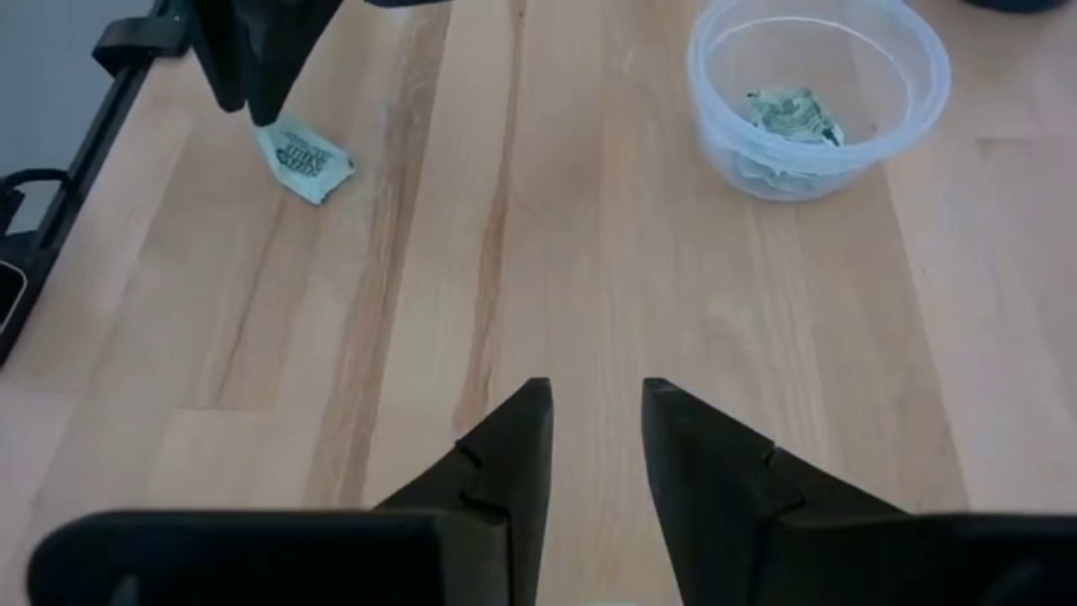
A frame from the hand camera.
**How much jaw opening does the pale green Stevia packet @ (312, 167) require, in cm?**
about 3 cm

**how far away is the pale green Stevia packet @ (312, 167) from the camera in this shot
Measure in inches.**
about 11 in

